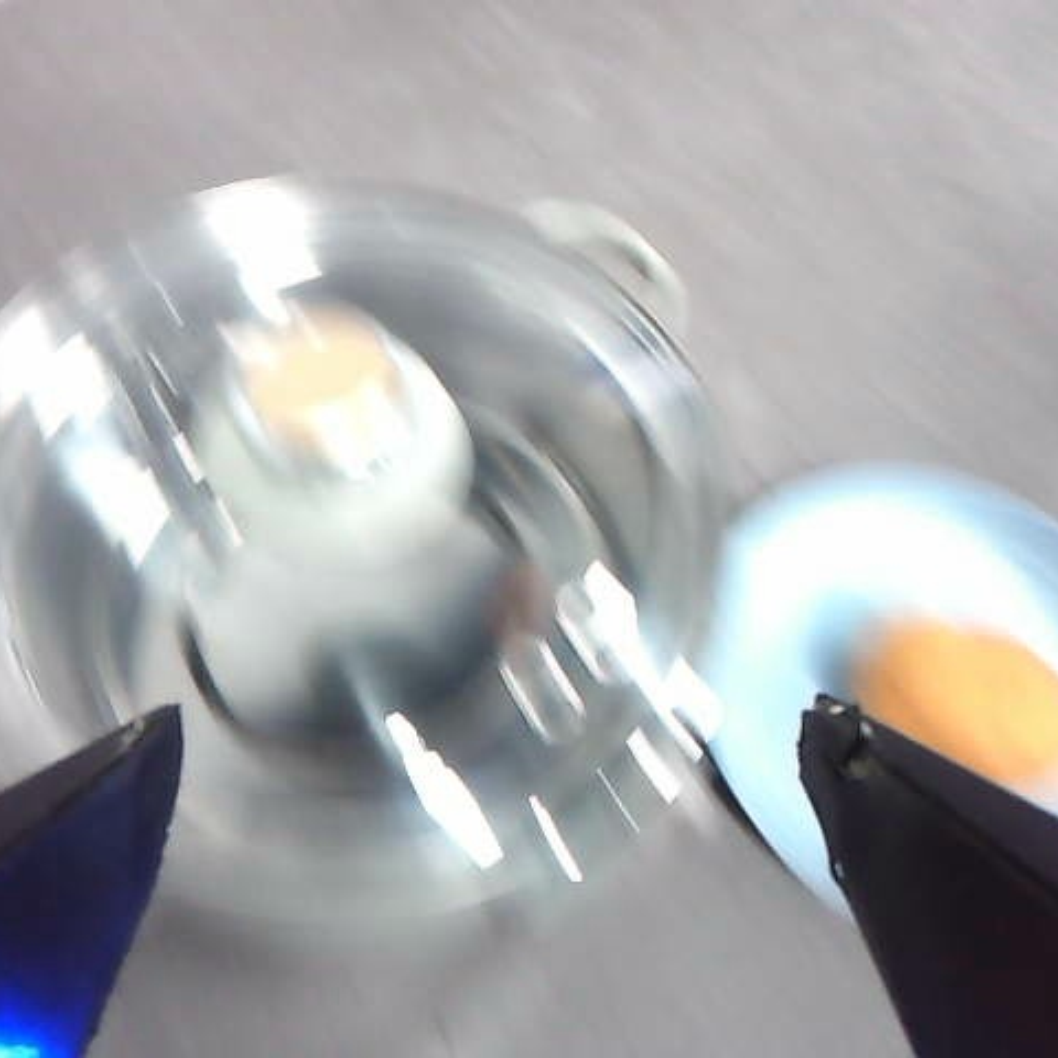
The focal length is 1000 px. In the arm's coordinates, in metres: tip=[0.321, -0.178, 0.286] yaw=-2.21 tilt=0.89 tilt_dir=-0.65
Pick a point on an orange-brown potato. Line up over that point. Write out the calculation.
Orange-brown potato: pixel (981, 697)
Spot straight below the gripper: (487, 978)
Offset right in the image ≈ 0.182 m
Offset up in the image ≈ 0.089 m
Image right, in the arm's axes = (cos(yaw), sin(yaw)) = (cos(-2.21), sin(-2.21)) = (-0.597, -0.803)
Image up, in the arm's axes = (-sin(yaw), cos(yaw)) = (0.803, -0.597)
Move = offset right · image right + offset up · image up = 0.182 · (-0.597, -0.803) + 0.089 · (0.803, -0.597) = (-0.037, -0.199) m
New position = tip + move = (0.321, -0.178) + (-0.037, -0.199) = (0.284, -0.377) m
Distance to move = √((-0.037)² + (-0.199)²) = 0.202 m
Lined up to begin with (within 0.02 m)? 0.202 ≥ 0.02, so no
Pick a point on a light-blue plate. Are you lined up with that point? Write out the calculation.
Light-blue plate: pixel (779, 598)
Spot straight below the gripper: (487, 978)
Offset right in the image ≈ 0.125 m
Offset up in the image ≈ 0.148 m
Image right, in the arm's axes = (cos(yaw), sin(yaw)) = (cos(-2.21), sin(-2.21)) = (-0.597, -0.803)
Image up, in the arm's axes = (-sin(yaw), cos(yaw)) = (0.803, -0.597)
Move = offset right · image right + offset up · image up = 0.125 · (-0.597, -0.803) + 0.148 · (0.803, -0.597) = (0.044, -0.189) m
New position = tip + move = (0.321, -0.178) + (0.044, -0.189) = (0.365, -0.367) m
Distance to move = √(0.044² + (-0.189)²) = 0.194 m
Lined up (within 0.02 m)? 0.194 ≥ 0.02, so no
